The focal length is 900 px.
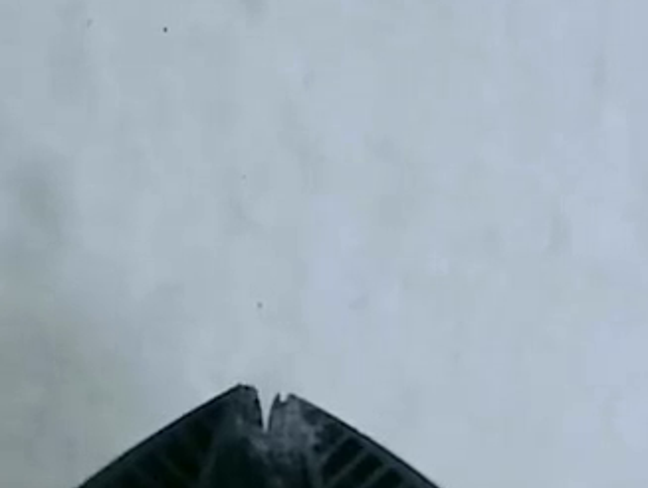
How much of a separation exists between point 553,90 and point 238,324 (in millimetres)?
89

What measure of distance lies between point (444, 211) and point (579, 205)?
0.031 metres

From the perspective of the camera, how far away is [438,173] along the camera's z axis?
7.22 inches

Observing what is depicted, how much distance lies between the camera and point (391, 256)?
0.174 metres

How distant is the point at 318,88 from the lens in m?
0.181

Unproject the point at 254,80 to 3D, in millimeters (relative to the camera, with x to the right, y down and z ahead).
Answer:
(-14, -32, 178)

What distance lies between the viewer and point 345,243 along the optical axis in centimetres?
17.2

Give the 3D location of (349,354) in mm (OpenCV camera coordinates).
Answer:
(5, 20, 166)

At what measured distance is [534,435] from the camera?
0.171 metres

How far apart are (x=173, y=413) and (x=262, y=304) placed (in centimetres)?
2.6

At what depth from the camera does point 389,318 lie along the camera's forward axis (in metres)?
0.170

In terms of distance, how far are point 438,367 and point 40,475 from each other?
0.074 m

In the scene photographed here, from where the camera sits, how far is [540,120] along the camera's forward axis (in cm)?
19.5

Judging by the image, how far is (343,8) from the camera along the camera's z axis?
7.45 inches

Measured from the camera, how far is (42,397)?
0.487 feet

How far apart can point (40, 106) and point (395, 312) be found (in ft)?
0.248

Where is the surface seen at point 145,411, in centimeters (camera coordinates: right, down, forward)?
(-3.1, 2.9, 15.3)

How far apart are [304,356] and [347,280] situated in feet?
0.056
